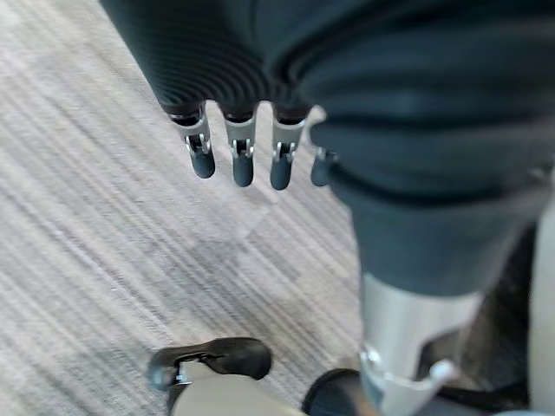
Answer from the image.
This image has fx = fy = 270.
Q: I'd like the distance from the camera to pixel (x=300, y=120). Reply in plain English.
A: Pixel (x=300, y=120) sits about 12.2 centimetres away.
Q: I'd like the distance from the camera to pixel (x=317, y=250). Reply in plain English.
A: Pixel (x=317, y=250) sits about 47.4 centimetres away.
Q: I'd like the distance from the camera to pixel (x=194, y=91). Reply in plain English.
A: Pixel (x=194, y=91) sits about 8.5 centimetres away.
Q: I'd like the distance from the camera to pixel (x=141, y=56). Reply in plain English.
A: Pixel (x=141, y=56) sits about 6.8 centimetres away.
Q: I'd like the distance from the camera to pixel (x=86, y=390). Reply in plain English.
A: Pixel (x=86, y=390) sits about 36.7 centimetres away.
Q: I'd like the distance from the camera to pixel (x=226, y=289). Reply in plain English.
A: Pixel (x=226, y=289) sits about 43.2 centimetres away.
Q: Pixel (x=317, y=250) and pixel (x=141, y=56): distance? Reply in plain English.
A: Around 42.6 centimetres, point to point.
